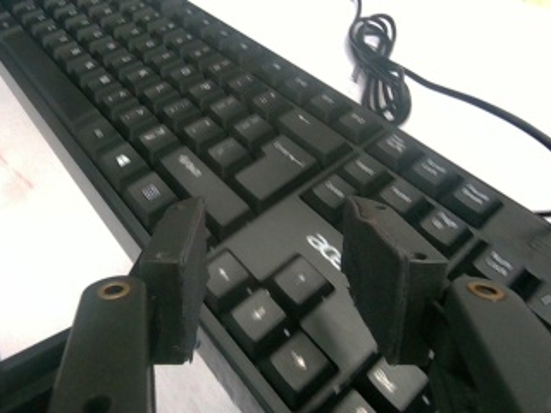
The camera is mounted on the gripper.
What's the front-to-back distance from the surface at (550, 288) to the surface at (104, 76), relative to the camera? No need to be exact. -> Approximately 6 centimetres.
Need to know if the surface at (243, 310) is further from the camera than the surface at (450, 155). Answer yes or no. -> No
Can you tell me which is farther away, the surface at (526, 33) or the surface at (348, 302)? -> I think the surface at (526, 33).
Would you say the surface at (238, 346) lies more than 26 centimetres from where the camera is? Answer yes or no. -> No
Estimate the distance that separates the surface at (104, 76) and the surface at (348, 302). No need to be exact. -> My estimate is 17 centimetres.
